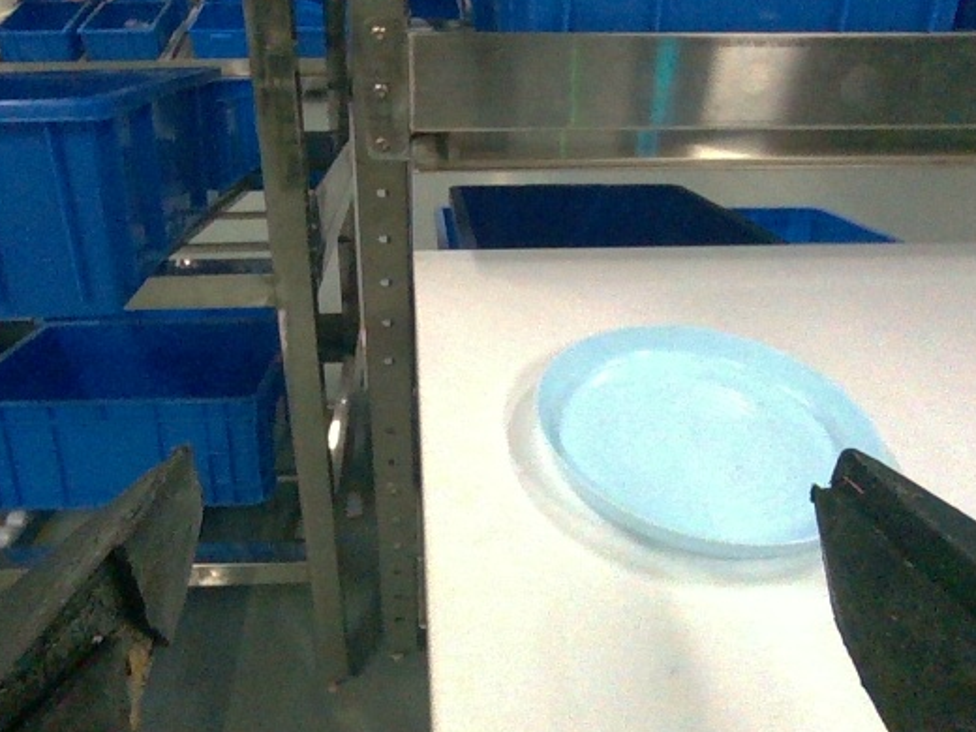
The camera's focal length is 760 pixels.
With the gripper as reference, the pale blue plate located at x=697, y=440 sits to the right.
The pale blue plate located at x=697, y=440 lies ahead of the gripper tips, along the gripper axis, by 10 inches.
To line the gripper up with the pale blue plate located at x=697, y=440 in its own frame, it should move 5 inches right and 8 inches down.
